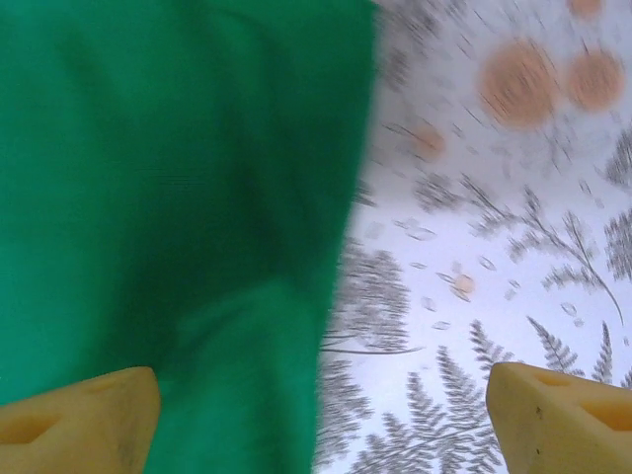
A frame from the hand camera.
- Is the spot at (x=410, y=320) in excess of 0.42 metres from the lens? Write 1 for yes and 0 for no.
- 0
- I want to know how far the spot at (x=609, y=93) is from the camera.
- The spot at (x=609, y=93) sits about 0.184 metres away.
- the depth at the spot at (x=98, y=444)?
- Approximately 0.070 metres.
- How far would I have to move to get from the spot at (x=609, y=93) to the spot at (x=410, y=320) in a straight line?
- I get 0.146 metres.
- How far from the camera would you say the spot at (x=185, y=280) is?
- The depth is 0.150 metres.
